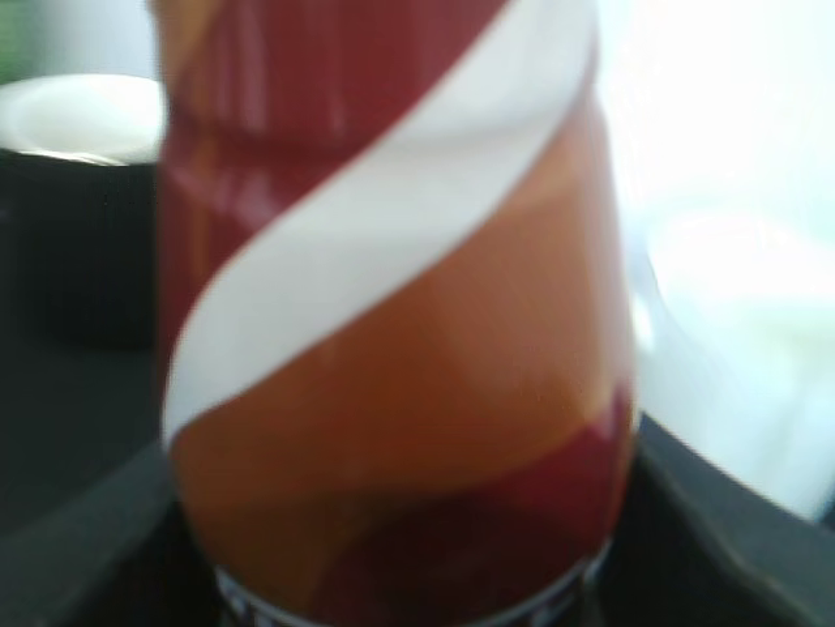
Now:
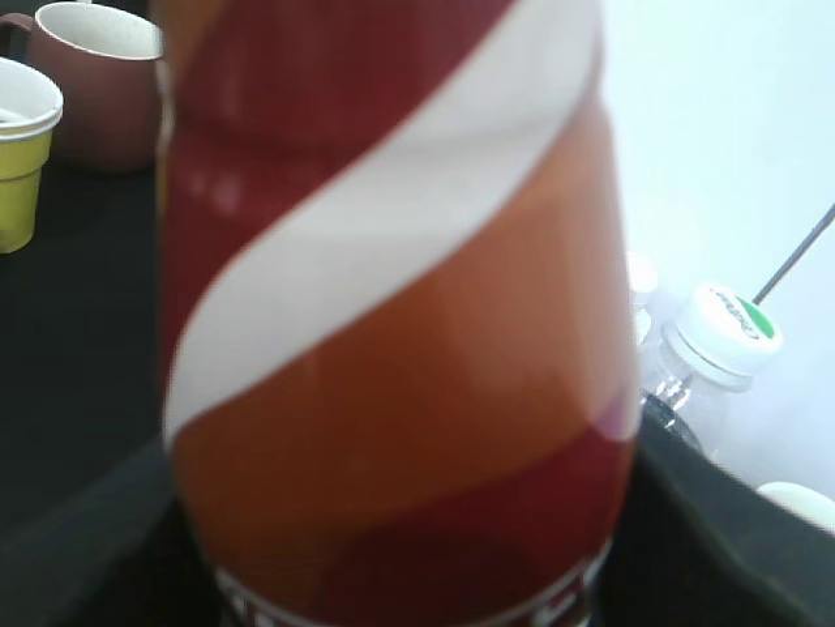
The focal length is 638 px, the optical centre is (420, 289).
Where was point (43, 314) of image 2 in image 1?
out of view
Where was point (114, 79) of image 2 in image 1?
out of view
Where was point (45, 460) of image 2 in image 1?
out of view
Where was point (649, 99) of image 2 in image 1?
out of view
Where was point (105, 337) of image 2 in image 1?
out of view
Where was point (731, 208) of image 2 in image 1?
out of view
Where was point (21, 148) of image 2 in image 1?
out of view
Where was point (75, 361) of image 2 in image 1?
out of view
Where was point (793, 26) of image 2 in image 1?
out of view
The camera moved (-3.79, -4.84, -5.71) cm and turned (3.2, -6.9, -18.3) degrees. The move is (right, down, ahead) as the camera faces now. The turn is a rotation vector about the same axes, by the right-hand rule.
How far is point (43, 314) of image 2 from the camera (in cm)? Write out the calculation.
Same point in image 1: out of view, so can't triangulate
Depth ≈ 30.5 cm
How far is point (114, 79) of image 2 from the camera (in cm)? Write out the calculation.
Same point in image 1: out of view, so can't triangulate
Depth ≈ 39.1 cm
